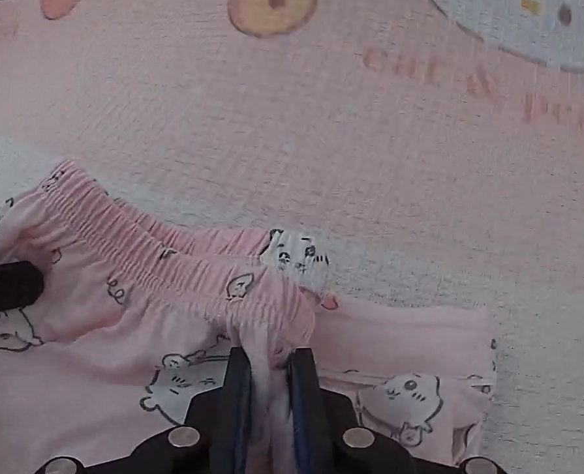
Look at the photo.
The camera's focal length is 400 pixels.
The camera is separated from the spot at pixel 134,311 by 16.7cm.
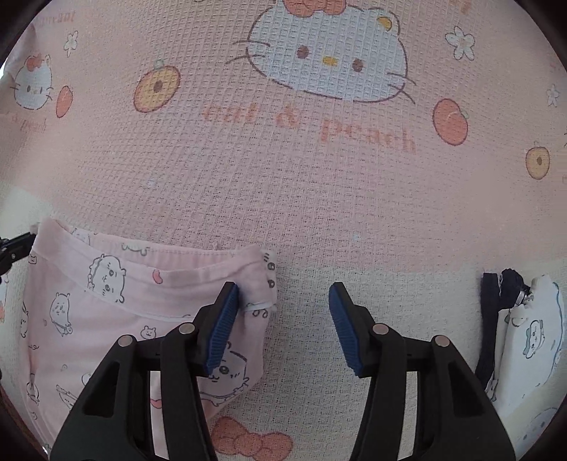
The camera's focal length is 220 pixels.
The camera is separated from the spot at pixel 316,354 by 13.1cm.
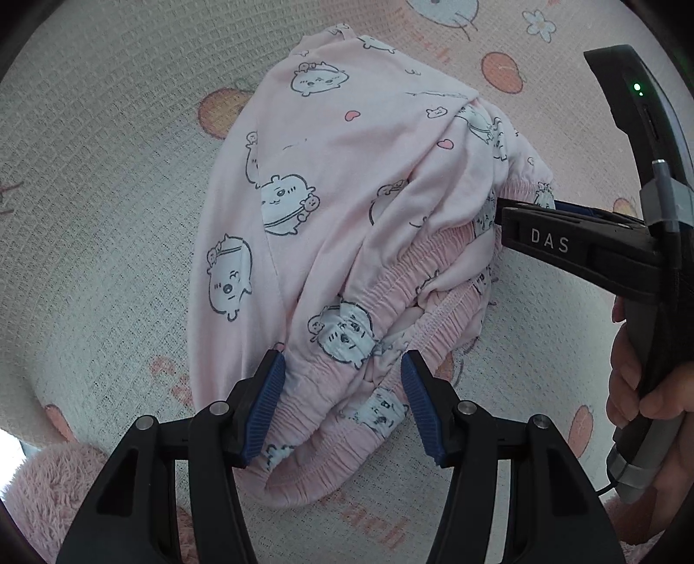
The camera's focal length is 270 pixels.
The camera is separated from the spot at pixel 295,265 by 11.4cm.
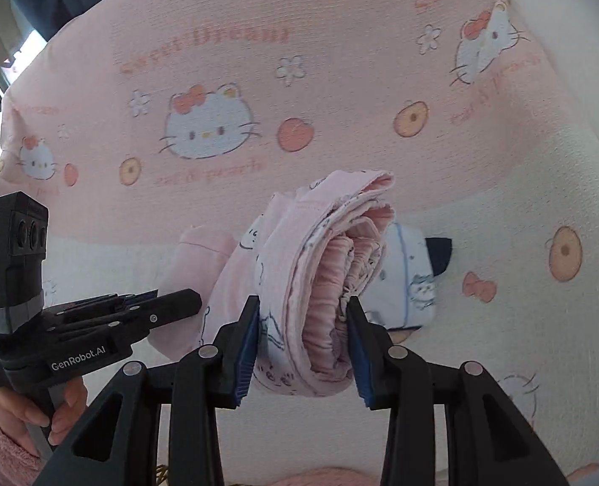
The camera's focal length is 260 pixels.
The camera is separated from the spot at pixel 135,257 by 45.8cm.
